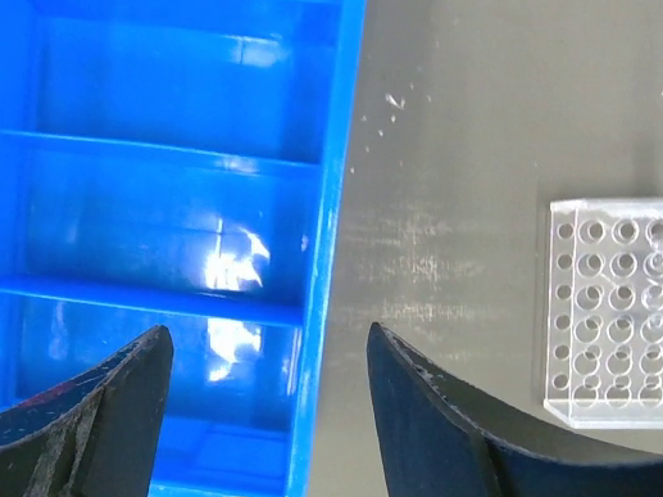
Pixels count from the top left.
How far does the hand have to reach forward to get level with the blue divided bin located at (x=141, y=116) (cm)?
20 cm.
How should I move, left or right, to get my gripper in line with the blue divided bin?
Left.
